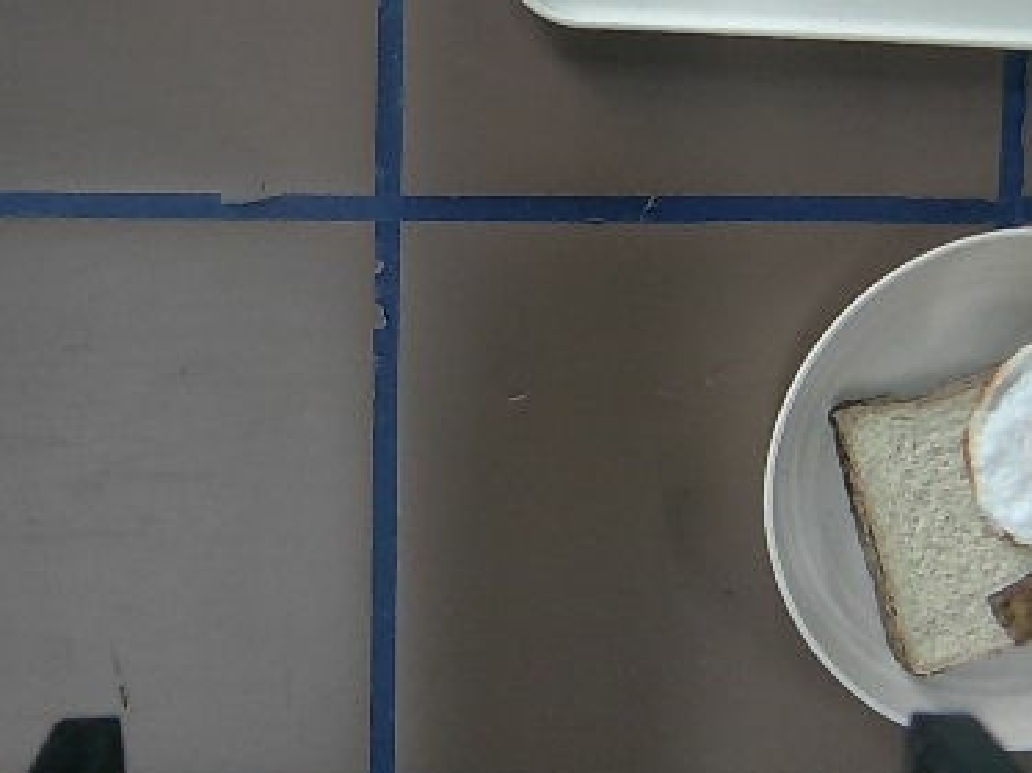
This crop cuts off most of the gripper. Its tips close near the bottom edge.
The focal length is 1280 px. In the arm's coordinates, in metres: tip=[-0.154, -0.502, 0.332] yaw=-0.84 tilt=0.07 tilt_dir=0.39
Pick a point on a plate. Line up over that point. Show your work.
Plate: at (939, 318)
Going straight down, the gripper lands at: (423, 400)
Error right in the picture ≈ 0.197 m
Error up in the picture ≈ 0.028 m
Picture right, in the arm's axes = (cos(yaw), sin(yaw)) = (cos(-0.84), sin(-0.84)) = (0.667, -0.745)
Picture up, in the arm's axes = (-sin(yaw), cos(yaw)) = (0.745, 0.667)
Move = error right * picture right + error up * picture up = 0.197 * (0.667, -0.745) + 0.028 * (0.745, 0.667) = (0.152, -0.128) m
Target = tip + move = (-0.154, -0.502) + (0.152, -0.128) = (-0.002, -0.630) m
Distance to move = sqrt(0.152^2 + (-0.128)^2) = 0.199 m
Lined up before moving (within 0.02 m)? 0.199 >= 0.02, so no
